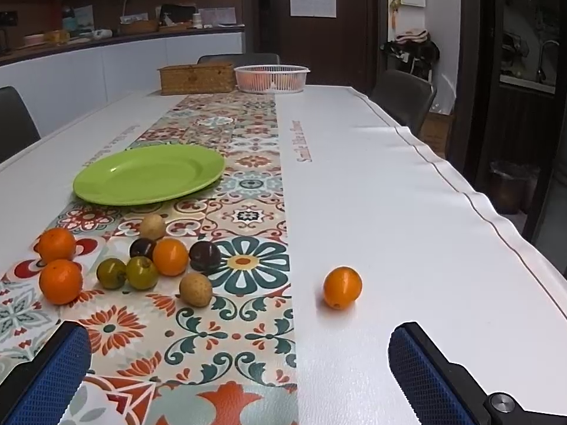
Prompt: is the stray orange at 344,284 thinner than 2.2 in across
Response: yes

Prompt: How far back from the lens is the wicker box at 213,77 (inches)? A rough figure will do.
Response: 47

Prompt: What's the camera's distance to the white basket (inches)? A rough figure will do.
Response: 46

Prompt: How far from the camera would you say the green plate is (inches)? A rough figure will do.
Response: 21

